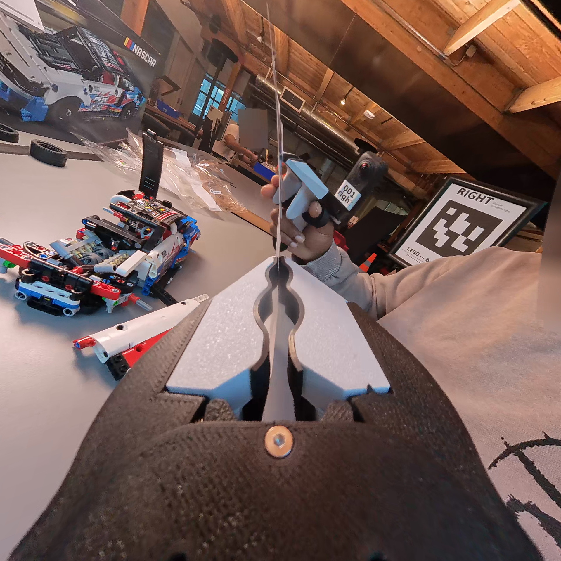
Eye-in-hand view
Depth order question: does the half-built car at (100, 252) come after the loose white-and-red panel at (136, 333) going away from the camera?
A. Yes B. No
A. Yes
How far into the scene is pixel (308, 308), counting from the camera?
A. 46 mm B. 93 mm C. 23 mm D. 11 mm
B. 93 mm
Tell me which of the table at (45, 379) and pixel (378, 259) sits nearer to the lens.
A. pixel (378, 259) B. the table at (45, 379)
B. the table at (45, 379)
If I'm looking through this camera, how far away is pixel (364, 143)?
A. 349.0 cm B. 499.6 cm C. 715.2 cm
A. 349.0 cm
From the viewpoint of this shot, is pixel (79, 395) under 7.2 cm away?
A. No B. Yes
A. No
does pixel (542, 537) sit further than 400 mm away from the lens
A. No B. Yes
A. No
